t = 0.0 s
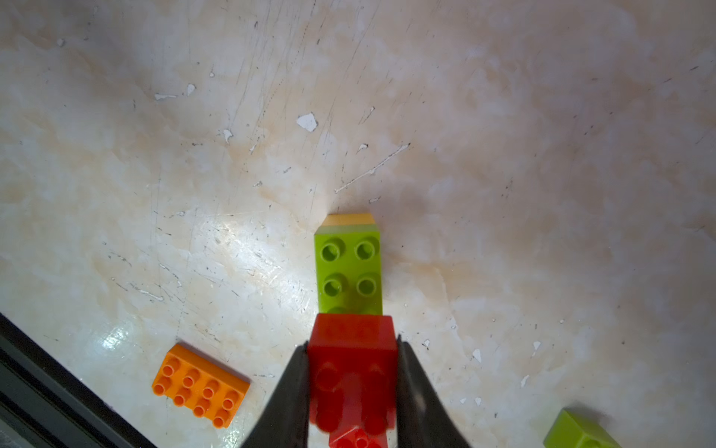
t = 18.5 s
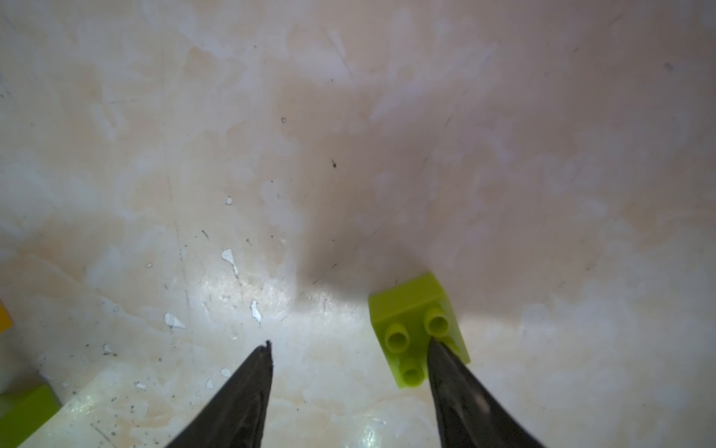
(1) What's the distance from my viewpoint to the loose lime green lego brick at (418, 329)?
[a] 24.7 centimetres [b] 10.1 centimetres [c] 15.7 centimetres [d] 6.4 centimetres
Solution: b
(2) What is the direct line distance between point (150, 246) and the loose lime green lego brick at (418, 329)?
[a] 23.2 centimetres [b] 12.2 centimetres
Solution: b
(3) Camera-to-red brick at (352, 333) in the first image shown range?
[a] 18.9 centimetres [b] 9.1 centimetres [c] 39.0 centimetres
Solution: b
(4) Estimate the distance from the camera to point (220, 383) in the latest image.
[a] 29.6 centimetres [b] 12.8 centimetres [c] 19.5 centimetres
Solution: b
